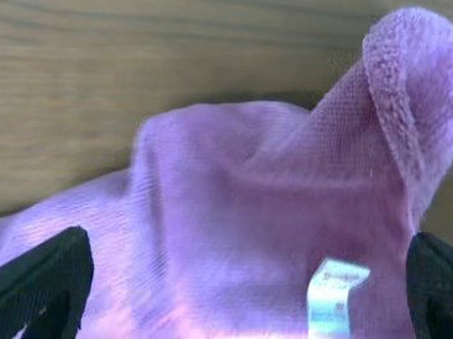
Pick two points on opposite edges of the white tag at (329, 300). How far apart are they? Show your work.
Physical size: about 2.0 cm
Opposite edges: (307, 293), (348, 306)
Apparent size = sqrt((348 - 307)^2 + (306 - 293)^2) = 43 px
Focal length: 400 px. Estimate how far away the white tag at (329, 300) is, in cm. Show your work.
Depth = focal length * physical size / apparent size = 400 * 2.0 / 43 = 18.6 cm
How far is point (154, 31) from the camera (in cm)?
25.9
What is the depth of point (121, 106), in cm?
23.8
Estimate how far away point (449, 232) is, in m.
0.234
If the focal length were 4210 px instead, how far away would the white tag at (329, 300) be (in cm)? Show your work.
Depth = focal length * physical size / apparent size = 4210 * 2.0 / 43 = 195.8 cm
